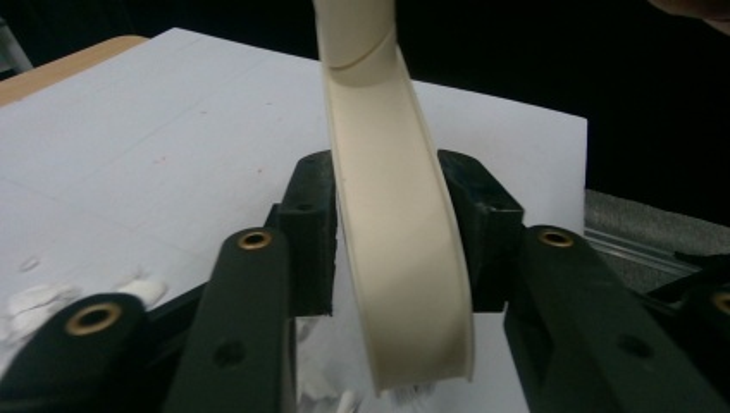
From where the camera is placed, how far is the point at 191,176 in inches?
11.13

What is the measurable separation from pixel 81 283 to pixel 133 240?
0.04 m

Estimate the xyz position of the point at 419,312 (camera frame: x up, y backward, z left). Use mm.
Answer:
(-22, -79, -11)

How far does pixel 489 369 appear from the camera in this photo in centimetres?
18.5

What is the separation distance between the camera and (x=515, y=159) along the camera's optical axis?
0.31m

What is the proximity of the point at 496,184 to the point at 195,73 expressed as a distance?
0.41 m

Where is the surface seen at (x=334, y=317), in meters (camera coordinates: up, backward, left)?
(-0.060, -0.203, 0.017)

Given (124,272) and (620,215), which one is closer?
(124,272)

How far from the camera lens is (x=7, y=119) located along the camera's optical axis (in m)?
0.33

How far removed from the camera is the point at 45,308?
201 mm

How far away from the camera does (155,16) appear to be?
1.17 meters

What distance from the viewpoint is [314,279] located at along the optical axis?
82mm

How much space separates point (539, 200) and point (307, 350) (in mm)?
195

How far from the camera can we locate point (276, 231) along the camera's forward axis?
0.08 m

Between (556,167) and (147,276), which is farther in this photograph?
(556,167)

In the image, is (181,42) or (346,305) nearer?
(346,305)

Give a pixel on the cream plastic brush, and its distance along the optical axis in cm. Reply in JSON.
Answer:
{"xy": [400, 258], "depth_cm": 8.0}
